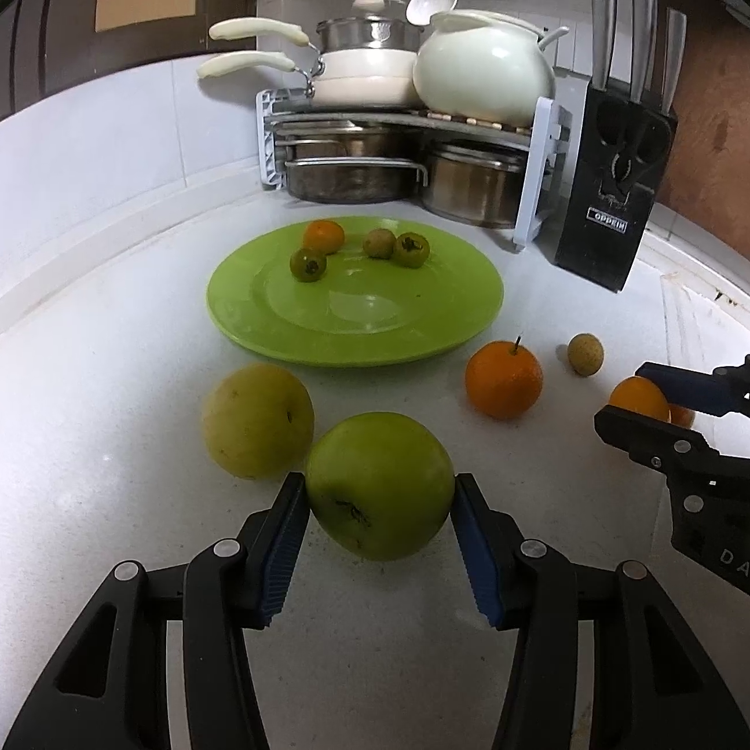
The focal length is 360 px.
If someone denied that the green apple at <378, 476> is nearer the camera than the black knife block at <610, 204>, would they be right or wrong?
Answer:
Wrong.
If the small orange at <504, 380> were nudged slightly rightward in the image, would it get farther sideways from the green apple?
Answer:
Yes.
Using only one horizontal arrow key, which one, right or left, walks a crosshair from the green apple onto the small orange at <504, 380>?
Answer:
Right.
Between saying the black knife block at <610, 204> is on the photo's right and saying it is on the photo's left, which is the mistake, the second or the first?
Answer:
The second.
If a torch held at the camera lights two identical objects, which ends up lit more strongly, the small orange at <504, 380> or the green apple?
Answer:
The green apple.
